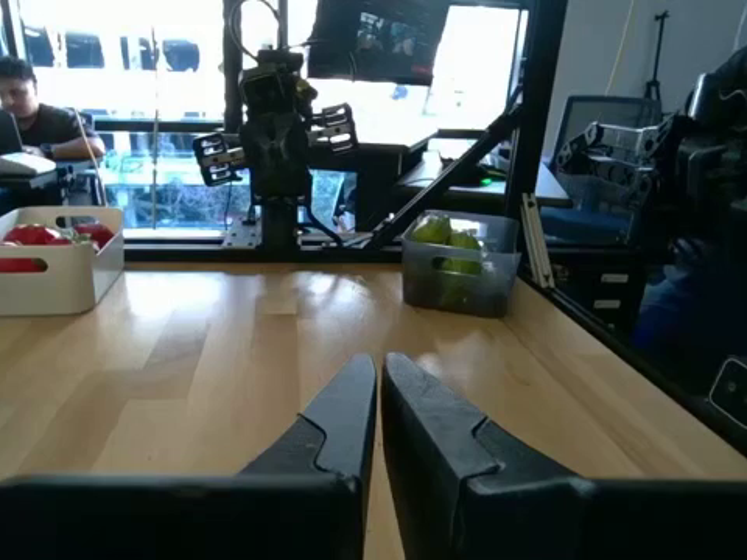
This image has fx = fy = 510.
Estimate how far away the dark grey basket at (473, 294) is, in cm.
58.2
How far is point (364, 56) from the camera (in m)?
1.161
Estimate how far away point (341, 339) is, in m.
0.537
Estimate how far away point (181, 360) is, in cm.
48.5
